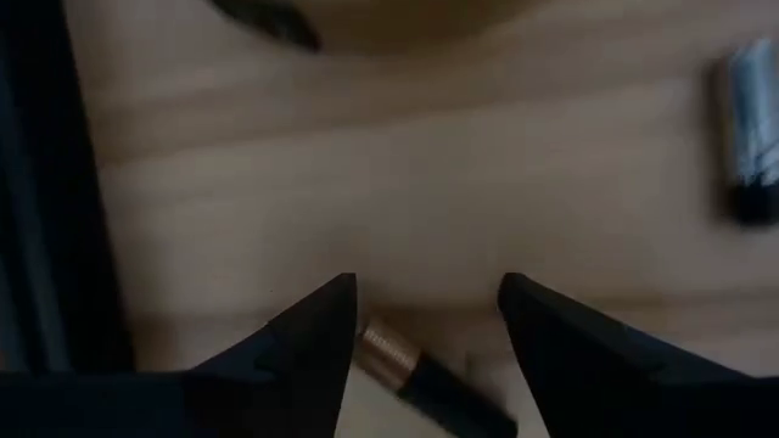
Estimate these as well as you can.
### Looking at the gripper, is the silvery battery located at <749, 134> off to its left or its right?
right

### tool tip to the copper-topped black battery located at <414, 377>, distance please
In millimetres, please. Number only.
23

